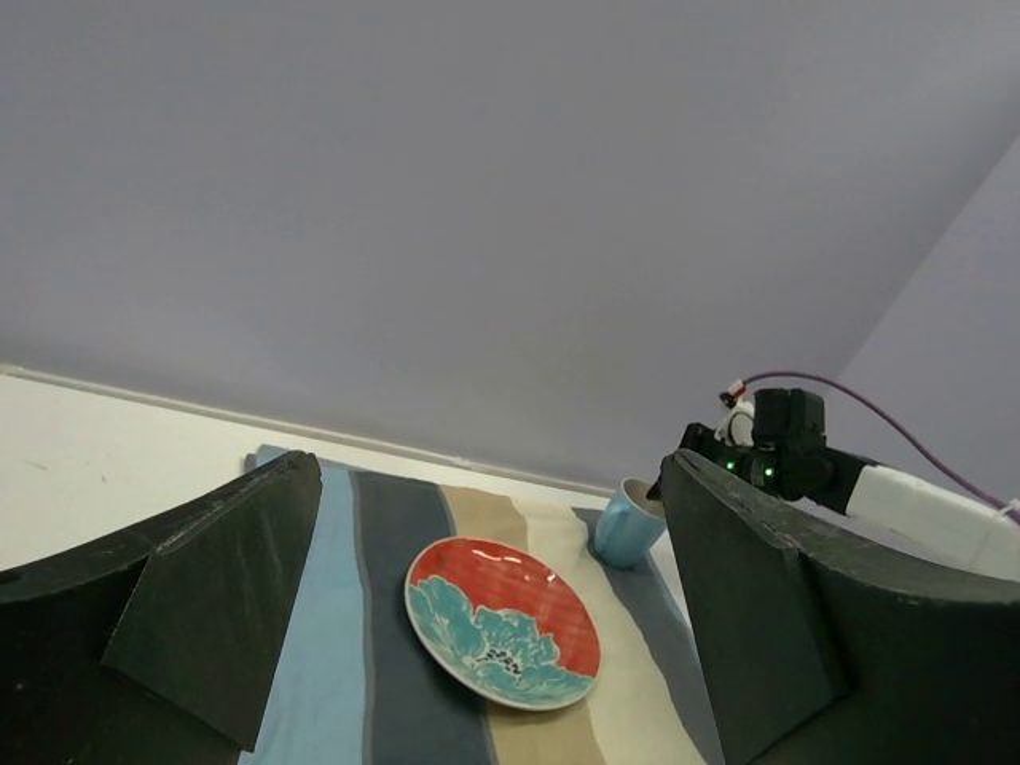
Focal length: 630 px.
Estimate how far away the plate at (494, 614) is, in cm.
62.1
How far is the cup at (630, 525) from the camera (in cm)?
82.2
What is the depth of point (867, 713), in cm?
6.7
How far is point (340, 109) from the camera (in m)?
0.629
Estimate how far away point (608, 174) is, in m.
0.741
